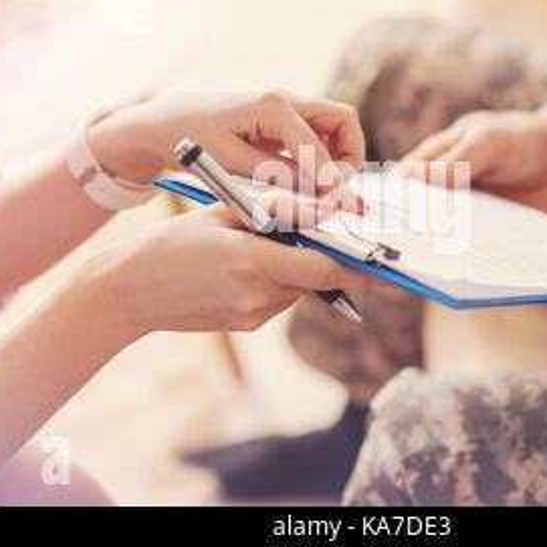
depth reading for the pen at (249,210):
509 mm.
greater camera distance (the point at (441,398), the dark shoe at (289,463)):
The dark shoe at (289,463).
farther target (the point at (81,362), the point at (509,23)):
The point at (509,23).
